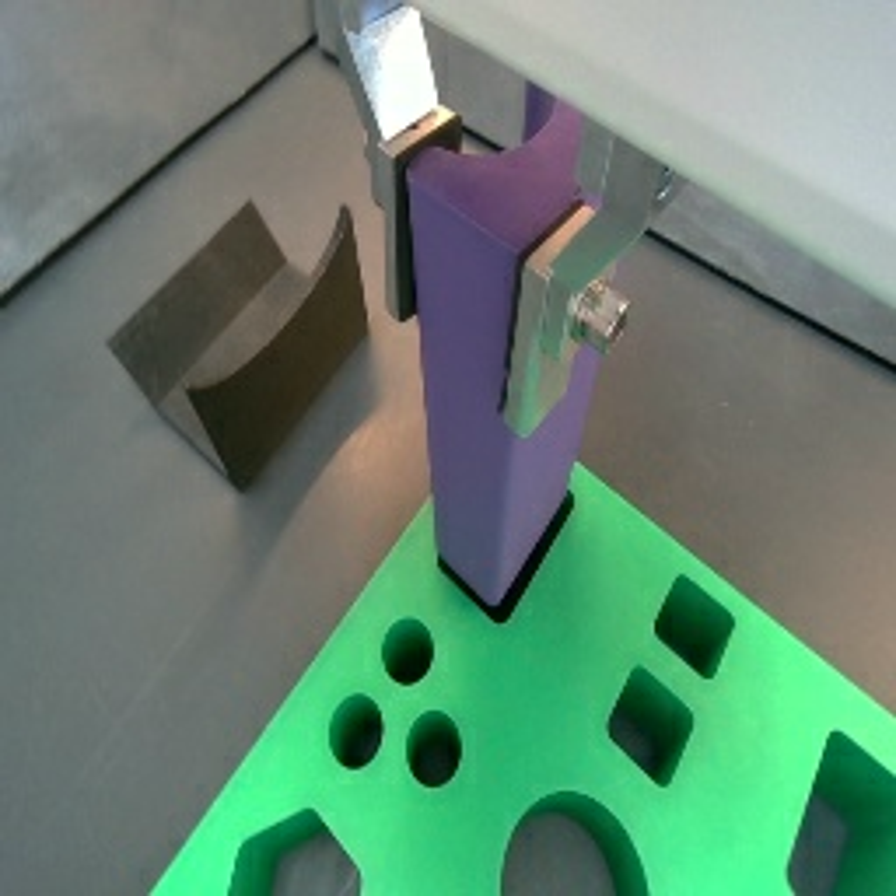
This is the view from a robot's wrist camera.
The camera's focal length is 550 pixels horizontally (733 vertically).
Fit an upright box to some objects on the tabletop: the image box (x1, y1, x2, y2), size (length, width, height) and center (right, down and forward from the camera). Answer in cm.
- dark gray curved block: [108, 203, 368, 486]; [11.8, 10.5, 6.6]; [-12.9, -5.9, 33.4] cm

